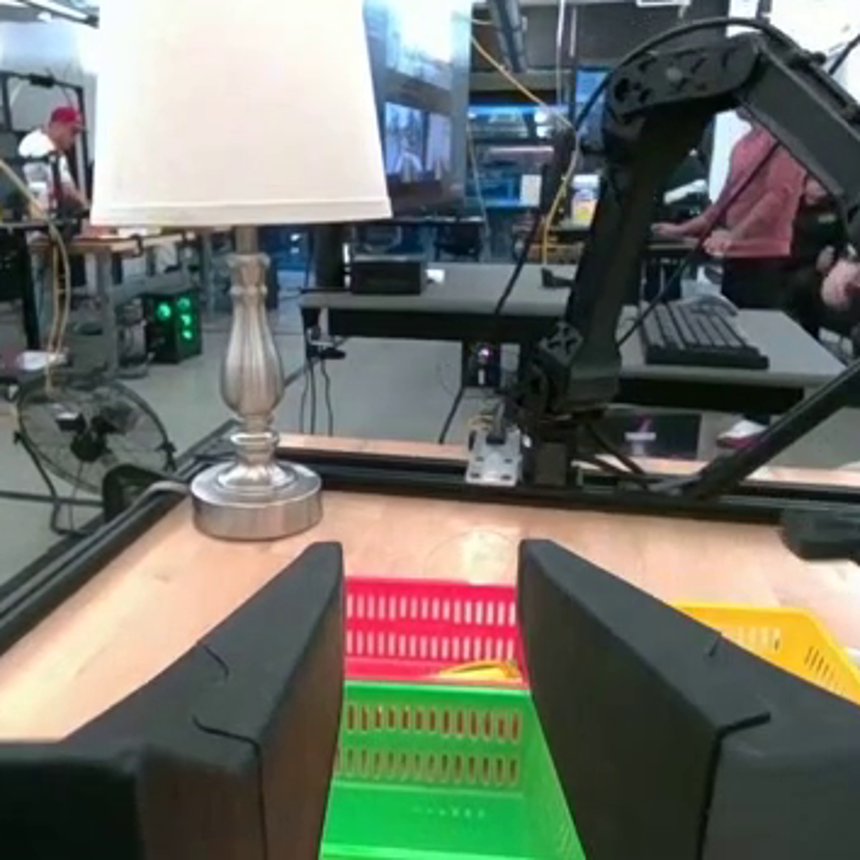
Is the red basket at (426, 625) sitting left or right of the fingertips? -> Right.
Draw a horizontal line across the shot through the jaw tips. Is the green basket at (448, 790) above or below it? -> Below.
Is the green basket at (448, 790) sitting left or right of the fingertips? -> Right.
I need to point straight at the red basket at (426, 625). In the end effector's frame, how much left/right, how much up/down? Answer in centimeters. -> 4.1 cm right; 25.1 cm down.
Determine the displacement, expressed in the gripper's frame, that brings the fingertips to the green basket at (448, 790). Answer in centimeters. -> 4.1 cm right; 26.2 cm down; 22.5 cm forward.
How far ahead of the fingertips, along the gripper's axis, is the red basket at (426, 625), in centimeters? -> Approx. 36.1 cm.
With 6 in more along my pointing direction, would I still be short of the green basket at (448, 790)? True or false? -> True.
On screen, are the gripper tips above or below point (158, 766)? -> Above.
